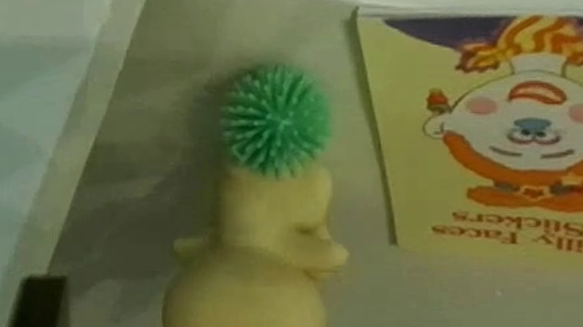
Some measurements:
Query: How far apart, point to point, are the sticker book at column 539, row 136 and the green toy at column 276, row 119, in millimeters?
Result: 90 millimeters
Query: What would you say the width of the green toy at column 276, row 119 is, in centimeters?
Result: 4 centimeters
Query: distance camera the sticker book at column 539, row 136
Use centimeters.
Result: 34 centimeters
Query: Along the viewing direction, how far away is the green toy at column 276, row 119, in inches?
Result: 13 inches
